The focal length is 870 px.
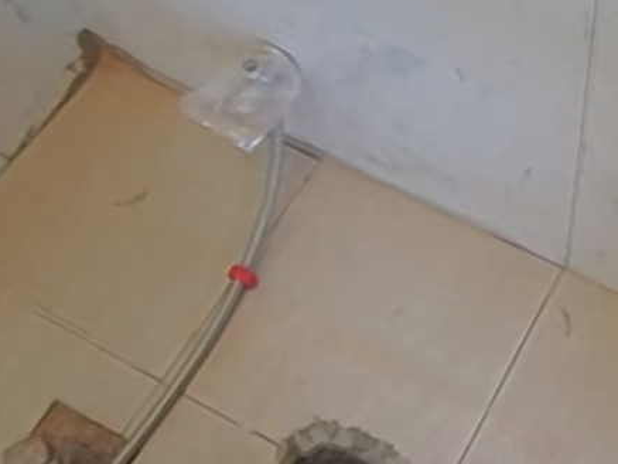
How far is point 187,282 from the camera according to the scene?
99.1 cm

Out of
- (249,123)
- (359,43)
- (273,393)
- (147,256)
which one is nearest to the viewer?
(359,43)

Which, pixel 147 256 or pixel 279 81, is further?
pixel 147 256

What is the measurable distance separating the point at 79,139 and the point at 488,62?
0.575 m

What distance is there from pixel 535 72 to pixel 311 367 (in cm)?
41.6

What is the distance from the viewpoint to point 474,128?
753mm

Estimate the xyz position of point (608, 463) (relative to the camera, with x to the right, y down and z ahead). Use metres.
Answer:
(0.280, 0.220, 0.783)

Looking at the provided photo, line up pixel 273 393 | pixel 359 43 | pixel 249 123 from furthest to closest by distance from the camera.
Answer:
pixel 273 393 → pixel 249 123 → pixel 359 43

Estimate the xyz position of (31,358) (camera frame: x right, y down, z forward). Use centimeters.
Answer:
(-26.8, 12.8, 99.9)

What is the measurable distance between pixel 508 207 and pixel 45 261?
1.634ft

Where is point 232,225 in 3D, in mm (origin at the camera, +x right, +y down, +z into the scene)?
(-74, -7, 996)

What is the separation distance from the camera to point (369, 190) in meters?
0.974

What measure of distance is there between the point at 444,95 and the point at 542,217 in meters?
0.169

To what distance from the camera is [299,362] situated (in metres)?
0.918

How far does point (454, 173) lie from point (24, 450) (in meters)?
0.463

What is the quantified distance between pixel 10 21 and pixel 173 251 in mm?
282

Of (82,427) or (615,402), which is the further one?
(82,427)

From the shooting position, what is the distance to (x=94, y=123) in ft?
3.561

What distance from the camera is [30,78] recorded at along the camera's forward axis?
3.452 feet

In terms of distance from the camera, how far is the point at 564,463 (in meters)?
0.794

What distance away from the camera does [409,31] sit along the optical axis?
68.9 cm

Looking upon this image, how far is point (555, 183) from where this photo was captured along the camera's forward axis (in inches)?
29.71

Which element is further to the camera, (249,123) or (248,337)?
(248,337)
